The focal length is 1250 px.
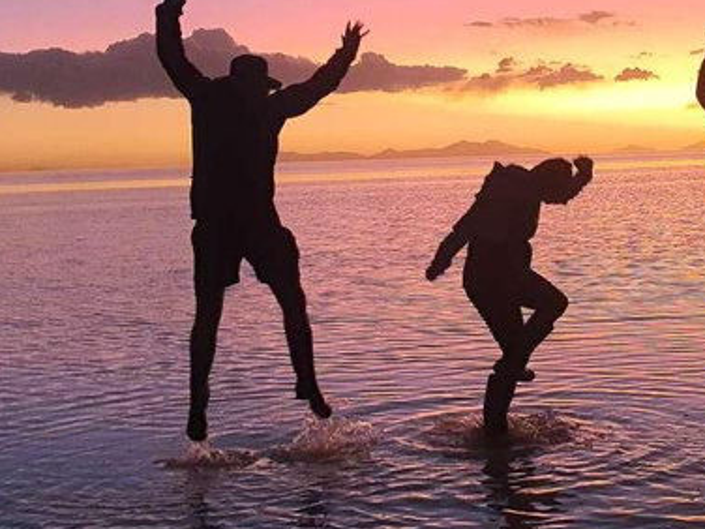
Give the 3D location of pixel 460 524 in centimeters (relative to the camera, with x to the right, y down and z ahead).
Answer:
(76, 183, 883)

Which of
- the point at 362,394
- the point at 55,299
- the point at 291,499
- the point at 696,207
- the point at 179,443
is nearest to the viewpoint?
the point at 291,499

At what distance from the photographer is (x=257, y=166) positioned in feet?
34.5

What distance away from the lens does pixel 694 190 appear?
78.5 meters

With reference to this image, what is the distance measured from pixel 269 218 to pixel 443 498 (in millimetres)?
2845

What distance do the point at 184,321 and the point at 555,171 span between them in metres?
12.1

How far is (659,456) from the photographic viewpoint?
1032 cm

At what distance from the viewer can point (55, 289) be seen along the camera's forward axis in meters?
28.5

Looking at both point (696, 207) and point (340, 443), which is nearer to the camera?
point (340, 443)

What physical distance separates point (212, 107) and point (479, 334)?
8818mm

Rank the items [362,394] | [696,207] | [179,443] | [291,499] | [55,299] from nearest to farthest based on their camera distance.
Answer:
[291,499] < [179,443] < [362,394] < [55,299] < [696,207]

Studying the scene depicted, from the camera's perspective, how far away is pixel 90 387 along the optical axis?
608 inches

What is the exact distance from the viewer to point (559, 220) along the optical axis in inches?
1892

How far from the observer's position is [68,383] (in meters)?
15.7

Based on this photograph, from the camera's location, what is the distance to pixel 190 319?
73.2ft

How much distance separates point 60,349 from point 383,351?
501 centimetres

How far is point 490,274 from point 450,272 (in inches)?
696

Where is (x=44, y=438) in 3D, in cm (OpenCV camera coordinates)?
(-299, 169, 1246)

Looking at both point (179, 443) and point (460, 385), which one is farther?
point (460, 385)

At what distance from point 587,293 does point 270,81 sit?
13483 millimetres

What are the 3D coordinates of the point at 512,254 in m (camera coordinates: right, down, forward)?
(1.47, -0.09, 11.38)

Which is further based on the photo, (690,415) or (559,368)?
(559,368)

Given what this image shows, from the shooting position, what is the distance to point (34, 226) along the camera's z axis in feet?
201
